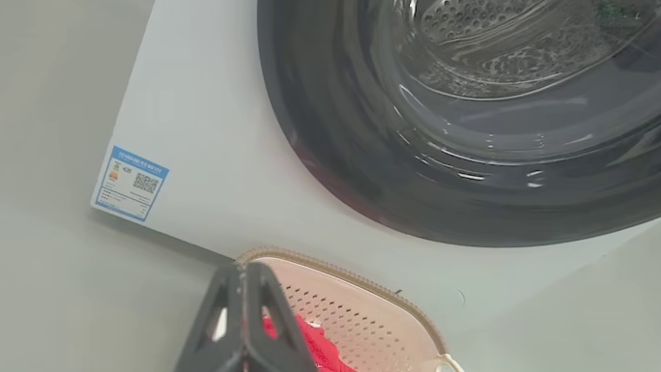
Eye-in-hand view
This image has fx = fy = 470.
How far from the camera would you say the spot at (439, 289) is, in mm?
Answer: It's about 706 millimeters away.
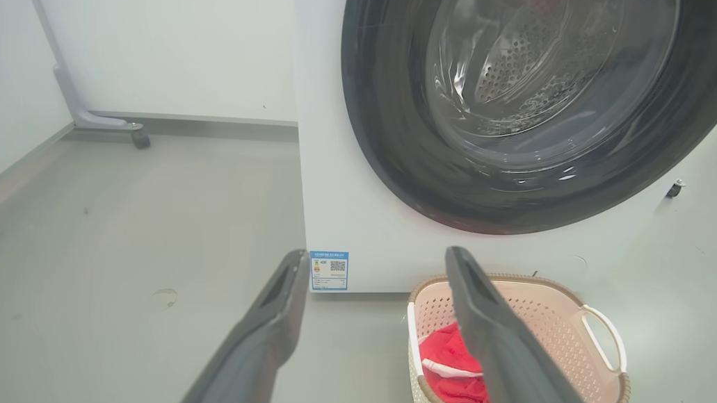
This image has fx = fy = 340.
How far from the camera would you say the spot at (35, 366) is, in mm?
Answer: It's about 570 millimeters away.
